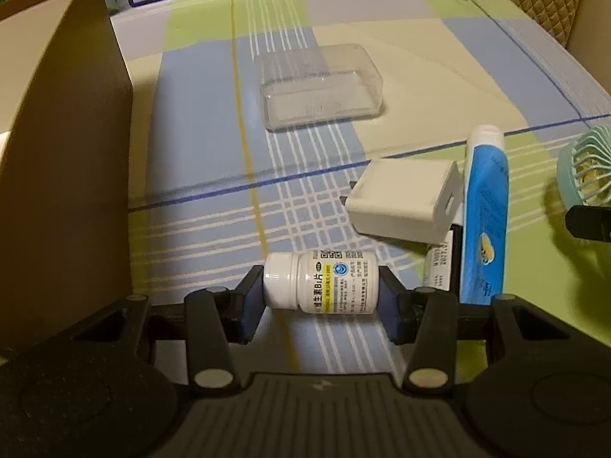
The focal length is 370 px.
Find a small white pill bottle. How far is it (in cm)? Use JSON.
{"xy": [321, 283], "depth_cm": 13.3}
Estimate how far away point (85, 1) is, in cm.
16.4
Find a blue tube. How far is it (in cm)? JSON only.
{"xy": [483, 216], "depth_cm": 19.4}
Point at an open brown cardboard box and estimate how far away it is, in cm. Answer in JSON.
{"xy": [61, 167], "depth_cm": 12.2}
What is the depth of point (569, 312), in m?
0.178
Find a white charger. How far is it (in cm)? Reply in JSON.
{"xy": [405, 202], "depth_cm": 18.0}
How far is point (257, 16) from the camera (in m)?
0.349
